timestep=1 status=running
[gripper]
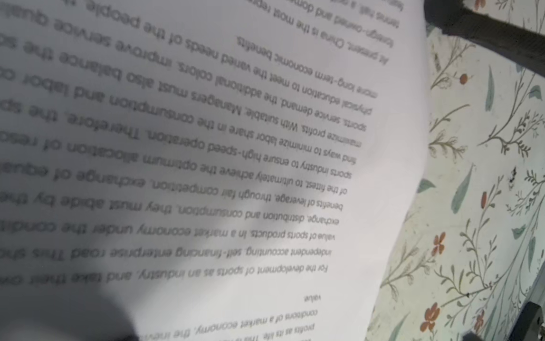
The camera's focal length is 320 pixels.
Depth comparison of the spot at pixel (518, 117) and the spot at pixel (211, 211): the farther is the spot at pixel (518, 117).
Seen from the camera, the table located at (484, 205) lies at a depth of 8 inches.
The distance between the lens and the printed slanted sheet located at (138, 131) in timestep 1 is 4 inches.
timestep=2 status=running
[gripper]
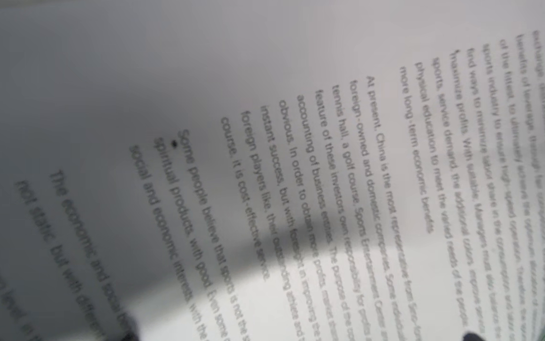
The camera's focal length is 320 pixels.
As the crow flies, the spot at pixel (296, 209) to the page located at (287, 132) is 1 inch.
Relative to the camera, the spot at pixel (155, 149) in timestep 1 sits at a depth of 4 inches.
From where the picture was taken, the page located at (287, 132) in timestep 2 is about 4 inches away.
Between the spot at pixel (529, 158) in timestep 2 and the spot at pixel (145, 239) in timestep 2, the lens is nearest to the spot at pixel (145, 239) in timestep 2.
